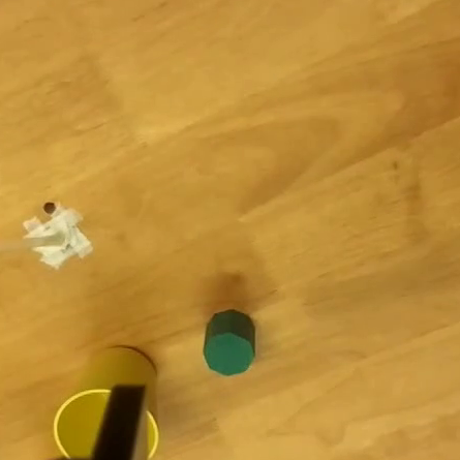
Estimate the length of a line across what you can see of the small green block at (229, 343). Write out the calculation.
Real span: about 5.0 cm
Endpoints: (229, 310), (229, 374)
Span in pixels = 374 - 310 = 64 px
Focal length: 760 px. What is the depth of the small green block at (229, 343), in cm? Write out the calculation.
Depth = focal length * real span / span in pixels = 760 * 5.0 / 64 = 59.4 cm
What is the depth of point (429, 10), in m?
0.487
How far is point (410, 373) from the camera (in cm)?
61.6
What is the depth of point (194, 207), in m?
0.559
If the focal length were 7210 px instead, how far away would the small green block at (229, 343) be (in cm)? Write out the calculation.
Depth = focal length * real span / span in pixels = 7210 * 5.0 / 64 = 563.3 cm
